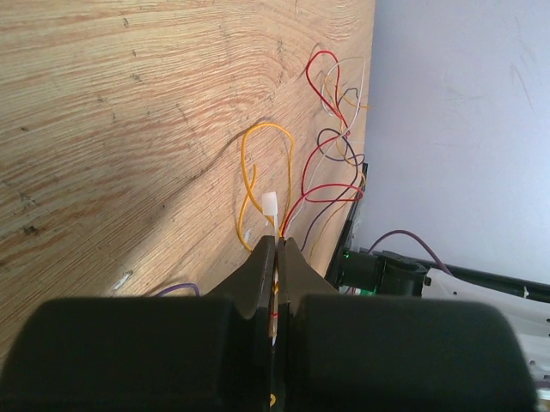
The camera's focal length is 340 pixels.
The distance from the camera to the spot at pixel (320, 93) is 32.9 cm.
From where the picture was taken, the spot at pixel (252, 254) is about 11.6 cm away.
Straight-line distance, the spot at pixel (174, 204) to the spot at pixel (243, 130): 7.1 cm.
The direct distance between the spot at pixel (17, 65) and the spot at pixel (65, 277) works out to 6.0 cm.
In this image, the depth of the spot at pixel (243, 130) is roughly 19.7 cm.
